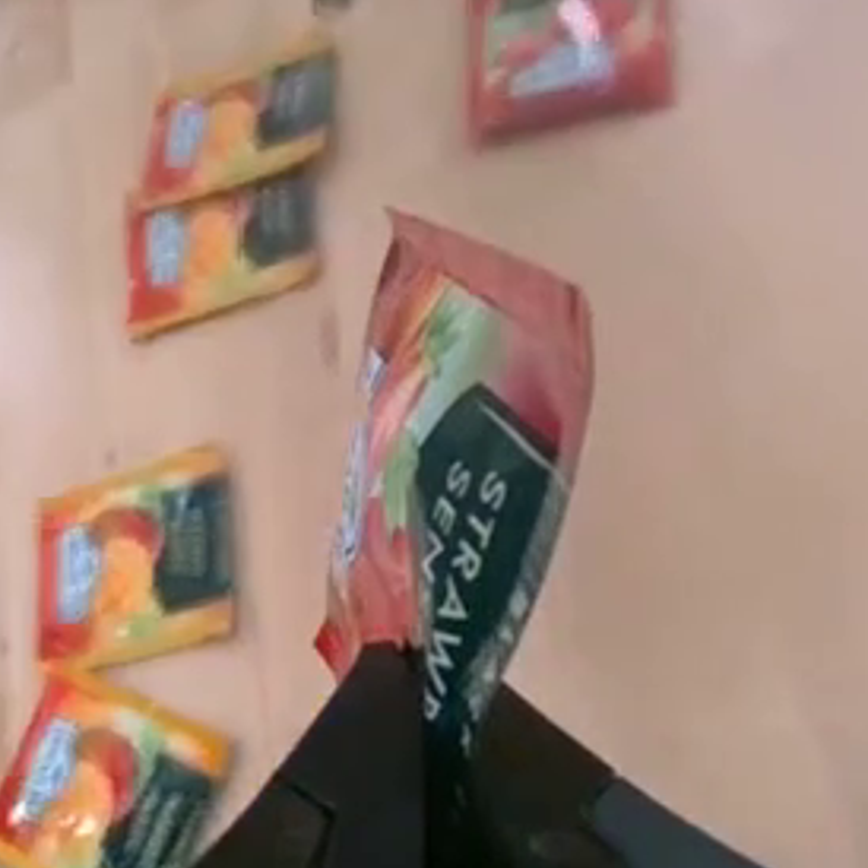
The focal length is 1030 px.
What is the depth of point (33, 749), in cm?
33.0
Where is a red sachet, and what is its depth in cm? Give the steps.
Location: (574, 58)
Edge pixels: (470, 52), (670, 52)
Size in pixels = 670 − 470 = 200 px
Physical size ≈ 6.6 cm
Distance from the camera = focal length × physical size / size in pixels = 1030 × 6.6 / 200 = 34.0 cm
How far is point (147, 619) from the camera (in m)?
0.33
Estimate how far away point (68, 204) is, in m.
0.42
